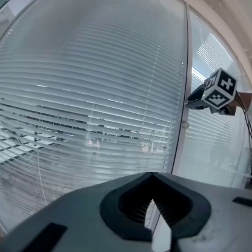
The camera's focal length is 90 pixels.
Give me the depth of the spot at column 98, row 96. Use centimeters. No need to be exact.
31
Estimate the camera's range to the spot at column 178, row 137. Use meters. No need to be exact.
0.36
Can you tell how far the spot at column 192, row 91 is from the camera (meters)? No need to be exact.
0.37
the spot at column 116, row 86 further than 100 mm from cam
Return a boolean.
true
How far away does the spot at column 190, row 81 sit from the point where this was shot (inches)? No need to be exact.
14
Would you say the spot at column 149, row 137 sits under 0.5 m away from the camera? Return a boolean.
true
